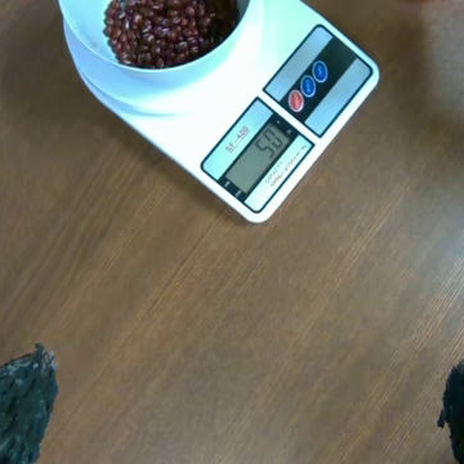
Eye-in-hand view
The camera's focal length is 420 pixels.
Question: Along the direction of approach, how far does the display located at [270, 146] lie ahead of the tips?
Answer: about 23.2 cm

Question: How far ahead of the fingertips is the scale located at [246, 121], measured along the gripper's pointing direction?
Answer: about 23.9 cm

